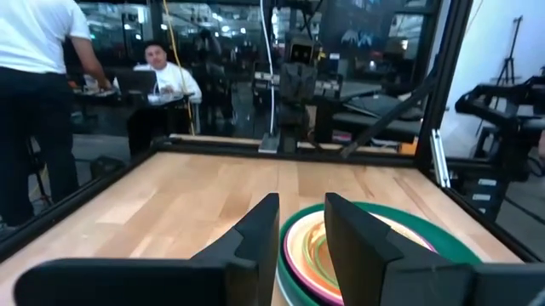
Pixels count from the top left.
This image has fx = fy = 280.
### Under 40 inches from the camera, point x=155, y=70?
No

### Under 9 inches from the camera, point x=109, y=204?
No

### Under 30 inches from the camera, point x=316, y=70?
Yes

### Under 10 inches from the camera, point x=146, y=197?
No

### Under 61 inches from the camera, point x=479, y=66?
No

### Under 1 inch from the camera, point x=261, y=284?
No

